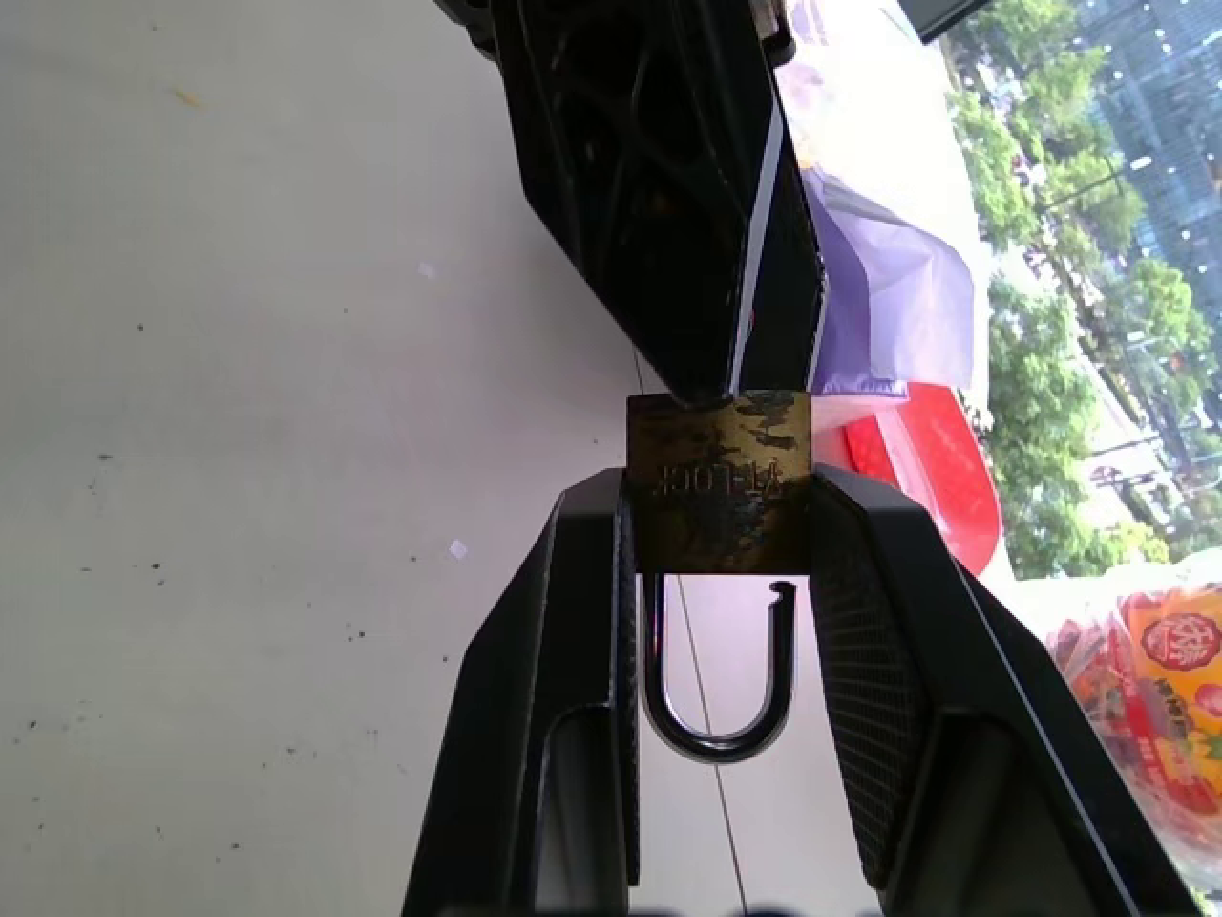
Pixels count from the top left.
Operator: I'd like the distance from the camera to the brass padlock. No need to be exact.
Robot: It's about 9 cm away.
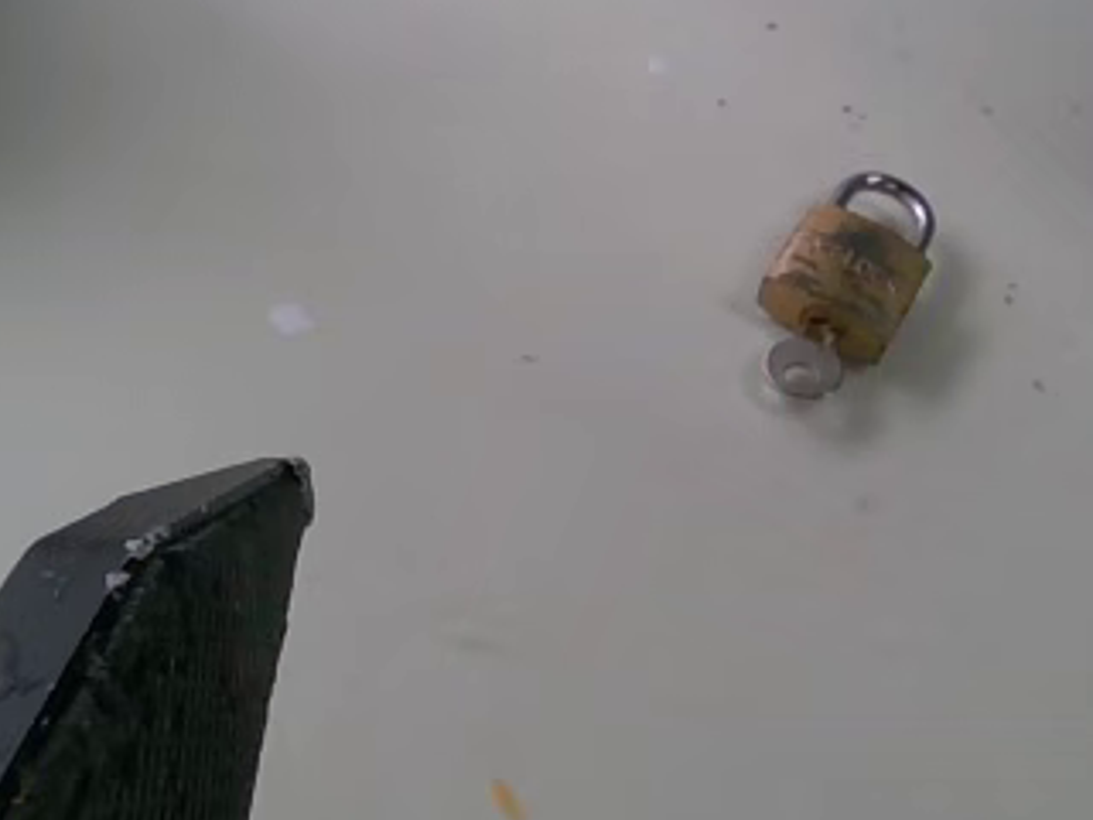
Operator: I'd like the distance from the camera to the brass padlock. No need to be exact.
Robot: It's about 23 cm away.
